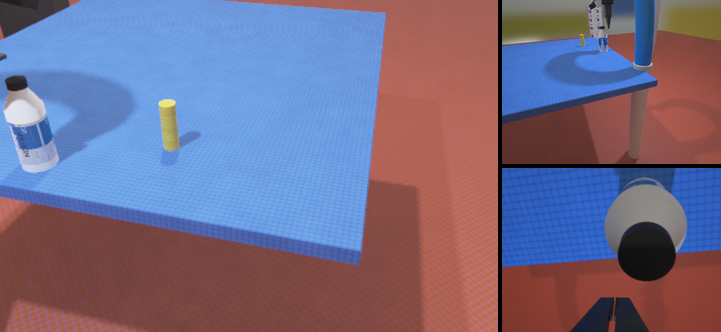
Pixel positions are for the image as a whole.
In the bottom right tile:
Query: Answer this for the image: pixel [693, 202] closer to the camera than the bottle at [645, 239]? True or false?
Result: false
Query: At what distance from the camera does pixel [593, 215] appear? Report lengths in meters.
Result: about 0.26 m
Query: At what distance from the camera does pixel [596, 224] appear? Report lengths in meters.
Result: about 0.26 m
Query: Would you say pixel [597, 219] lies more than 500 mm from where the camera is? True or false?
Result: false
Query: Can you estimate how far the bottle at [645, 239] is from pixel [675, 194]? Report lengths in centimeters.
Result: about 16 cm
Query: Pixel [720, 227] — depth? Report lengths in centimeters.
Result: about 24 cm
